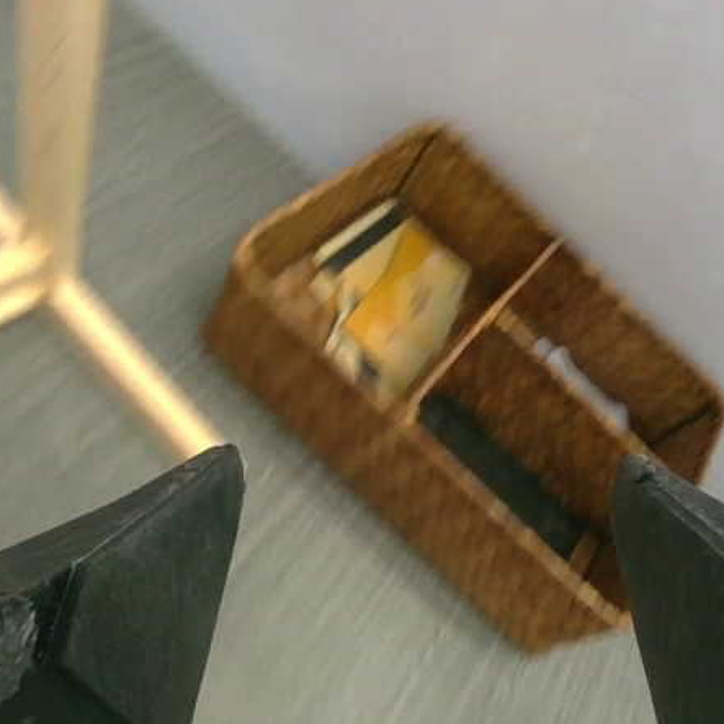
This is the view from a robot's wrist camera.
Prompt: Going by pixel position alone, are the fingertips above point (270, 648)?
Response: Yes.

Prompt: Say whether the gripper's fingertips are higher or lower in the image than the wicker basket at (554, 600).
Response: Higher.

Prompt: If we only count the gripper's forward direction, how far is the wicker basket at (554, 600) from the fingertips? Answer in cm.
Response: Approximately 5.4cm.

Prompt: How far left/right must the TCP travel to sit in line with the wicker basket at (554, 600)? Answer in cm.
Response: 5.9cm to the right.

